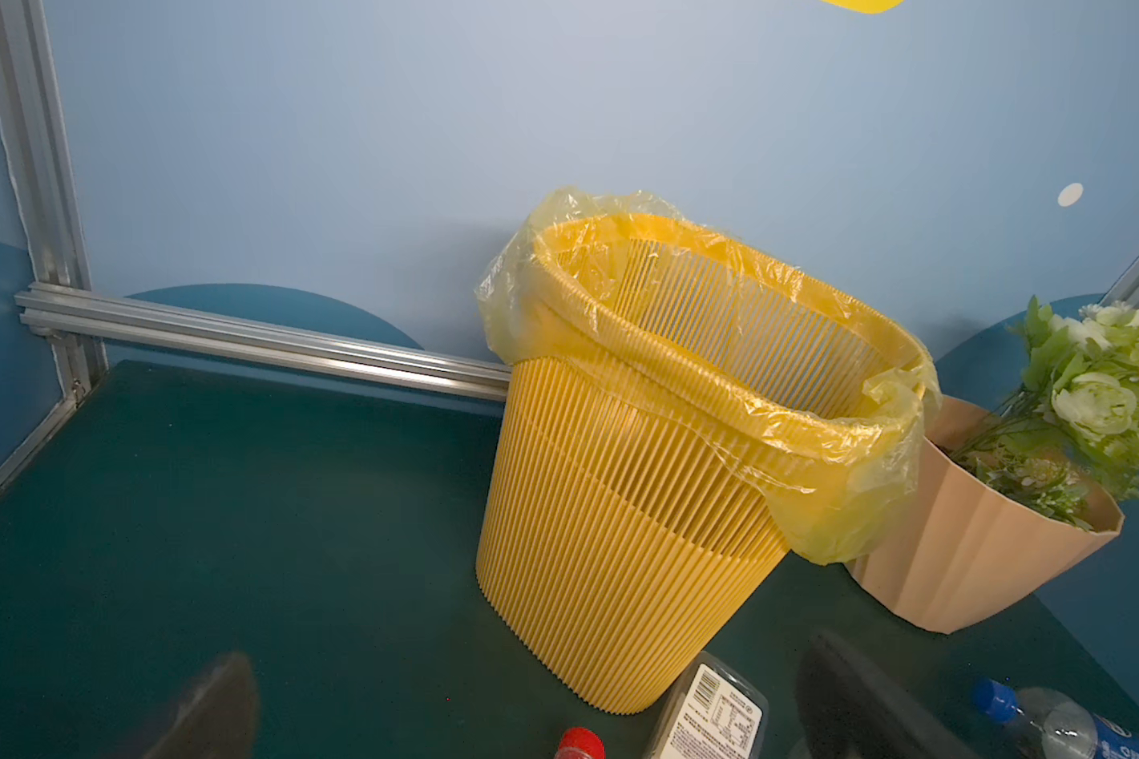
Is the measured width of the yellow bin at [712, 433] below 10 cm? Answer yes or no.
no
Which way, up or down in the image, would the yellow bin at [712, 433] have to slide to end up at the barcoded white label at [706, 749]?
down
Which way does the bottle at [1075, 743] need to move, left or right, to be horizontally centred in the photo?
left
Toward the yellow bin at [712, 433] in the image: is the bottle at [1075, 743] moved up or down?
up
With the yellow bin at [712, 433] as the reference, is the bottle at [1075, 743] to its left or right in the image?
right
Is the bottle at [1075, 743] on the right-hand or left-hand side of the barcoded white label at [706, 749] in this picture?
right
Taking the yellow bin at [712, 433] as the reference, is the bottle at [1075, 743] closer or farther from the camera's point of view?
farther
